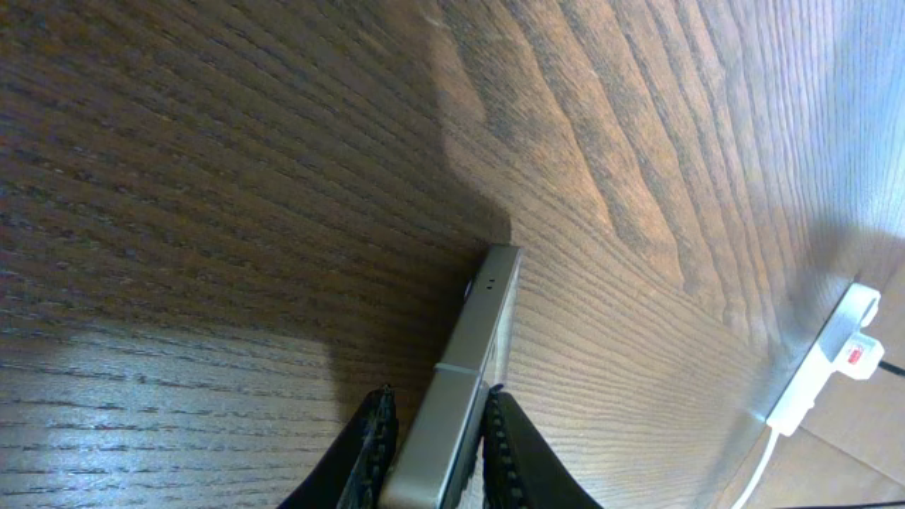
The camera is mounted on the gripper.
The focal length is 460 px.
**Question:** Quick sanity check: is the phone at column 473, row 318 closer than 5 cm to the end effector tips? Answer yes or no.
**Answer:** yes

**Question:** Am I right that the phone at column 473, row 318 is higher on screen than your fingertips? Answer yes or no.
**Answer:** yes

